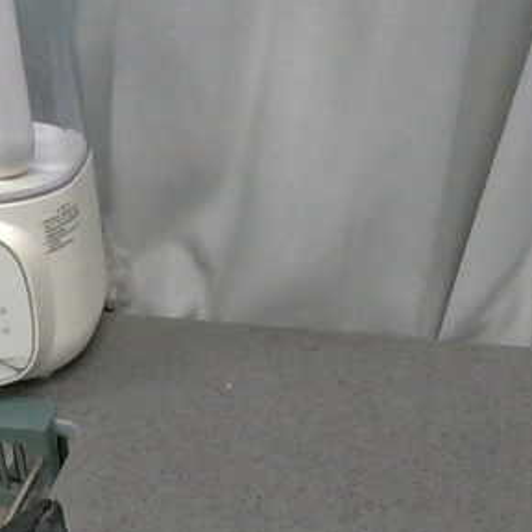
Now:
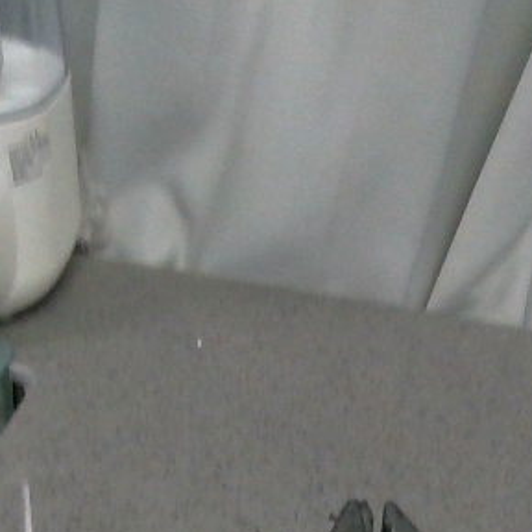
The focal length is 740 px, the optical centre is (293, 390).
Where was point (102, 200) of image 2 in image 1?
[125, 261]
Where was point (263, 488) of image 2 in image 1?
[302, 515]
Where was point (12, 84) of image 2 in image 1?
[43, 162]
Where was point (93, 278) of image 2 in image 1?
[123, 332]
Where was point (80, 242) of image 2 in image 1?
[108, 301]
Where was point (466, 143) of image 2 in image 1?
[463, 179]
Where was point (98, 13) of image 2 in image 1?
[113, 91]
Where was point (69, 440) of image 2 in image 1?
[116, 484]
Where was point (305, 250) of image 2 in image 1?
[320, 291]
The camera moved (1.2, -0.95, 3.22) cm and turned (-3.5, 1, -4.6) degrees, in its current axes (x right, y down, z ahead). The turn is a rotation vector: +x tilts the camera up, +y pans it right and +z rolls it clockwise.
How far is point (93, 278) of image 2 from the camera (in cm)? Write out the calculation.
Match in image 1: (123, 332)
Lens distortion: small
Corrected for the turn = (123, 332) rotated by (3.5, -1, 4.6) degrees = (115, 272)
Parallax in x = 115 - 93 = 22 px
Pixels from centre = 115 - 293 = -178 px
Depth = (focal length * move right - pixels from centre * move ahead) / parallax = (740 * 1.2 - (-178) * 3.22) / 22 = (888 - (-573.16)) / 22 = 1461.16 / 22 = 66.4 cm
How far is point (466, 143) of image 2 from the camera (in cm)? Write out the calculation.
Match in image 1: (463, 179)
Lens distortion: small
Corrected for the turn = (463, 179) rotated by (3.5, -1, 4.6) degrees = (471, 144)
Parallax in x = 471 - 466 = 5 px, too small to triangulate
Depth by eye ≈ 61.1 cm
